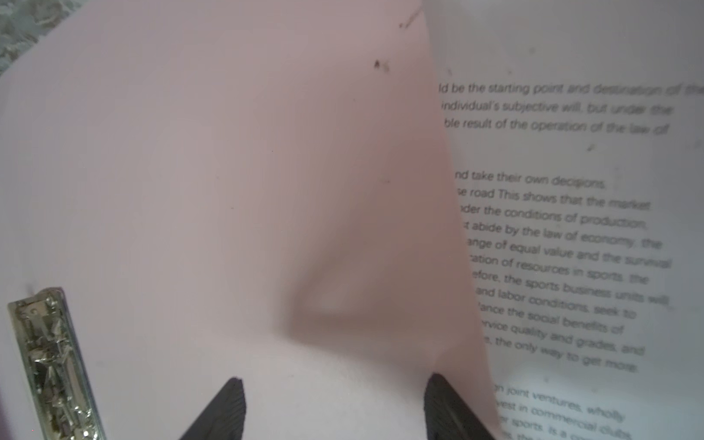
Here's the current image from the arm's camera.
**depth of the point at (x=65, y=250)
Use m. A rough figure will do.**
0.14

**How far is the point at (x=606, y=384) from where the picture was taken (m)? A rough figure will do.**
0.11

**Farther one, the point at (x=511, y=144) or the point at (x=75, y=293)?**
point at (x=75, y=293)

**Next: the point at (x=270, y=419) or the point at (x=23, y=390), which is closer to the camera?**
point at (x=270, y=419)

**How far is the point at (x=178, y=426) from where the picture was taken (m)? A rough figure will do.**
0.14

